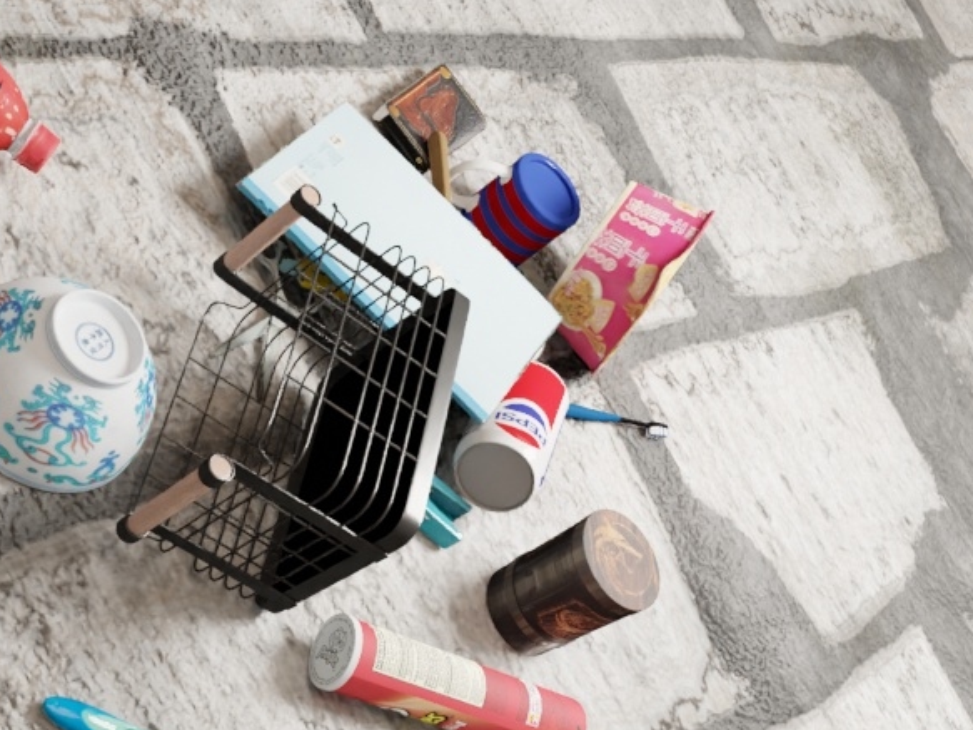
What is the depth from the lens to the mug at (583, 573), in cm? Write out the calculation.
Edges: (490, 618), (652, 548)
True size across the view ≈ 13.3 cm
Size in the image = √((652 - 490)² + (618 - 548)²) = 176 px
Focal length ≈ 1530 px
Depth = focal length × true size / size in the image = 1530 × 13.3 / 176 = 115.6 cm
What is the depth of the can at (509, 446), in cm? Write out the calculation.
Edges: (566, 386), (467, 498)
True size across the view ≈ 11.7 cm
Size in the image = √((566 - 467)² + (498 - 386)²) = 149 px
Depth = focal length × true size / size in the image = 1530 × 11.7 / 149 = 120.1 cm
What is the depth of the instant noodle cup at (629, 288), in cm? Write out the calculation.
Edges: (680, 201), (569, 353)
True size across the view ≈ 16.4 cm
Size in the image = √((680 - 569)² + (353 - 201)²) = 188 px
Depth = focal length × true size / size in the image = 1530 × 16.4 / 188 = 133.5 cm
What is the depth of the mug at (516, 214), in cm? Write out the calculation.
Edges: (488, 240), (568, 175)
True size across the view ≈ 9.0 cm
Size in the image = √((568 - 488)² + (240 - 175)²) = 103 px
Depth = focal length × true size / size in the image = 1530 × 9.0 / 103 = 133.7 cm
